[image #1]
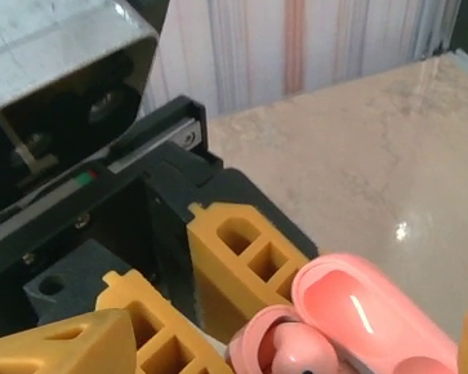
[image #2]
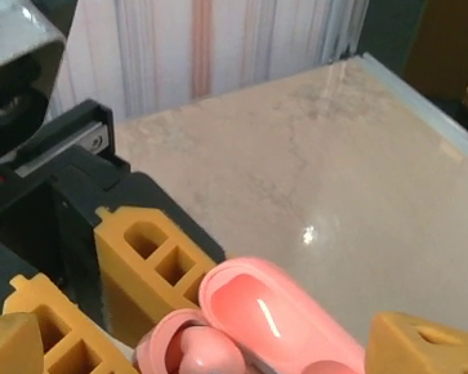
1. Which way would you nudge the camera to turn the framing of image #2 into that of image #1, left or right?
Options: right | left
left
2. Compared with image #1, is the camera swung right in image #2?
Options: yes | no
yes
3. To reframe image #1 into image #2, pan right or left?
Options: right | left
right
